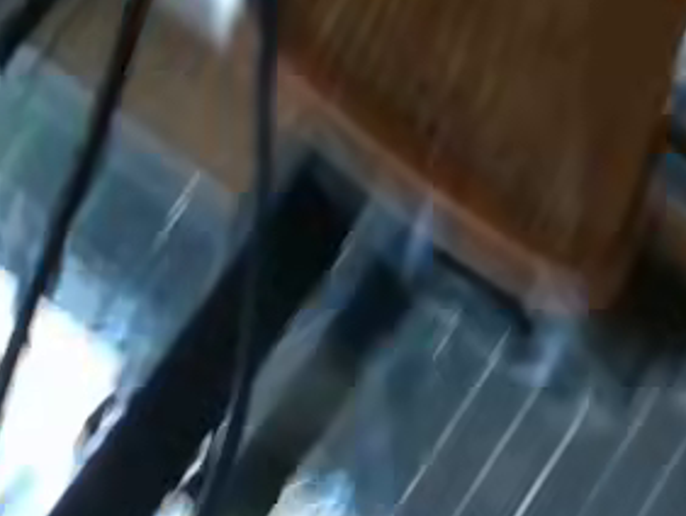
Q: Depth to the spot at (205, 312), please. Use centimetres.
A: approx. 235.9 centimetres
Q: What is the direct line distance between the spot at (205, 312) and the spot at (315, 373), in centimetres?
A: approx. 32.3 centimetres
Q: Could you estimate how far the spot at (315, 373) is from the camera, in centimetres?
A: approx. 260.9 centimetres
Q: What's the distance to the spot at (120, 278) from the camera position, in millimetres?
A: approx. 2959 millimetres
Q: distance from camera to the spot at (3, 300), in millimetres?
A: approx. 3041 millimetres
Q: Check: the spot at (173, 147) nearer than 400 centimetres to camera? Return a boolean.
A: true
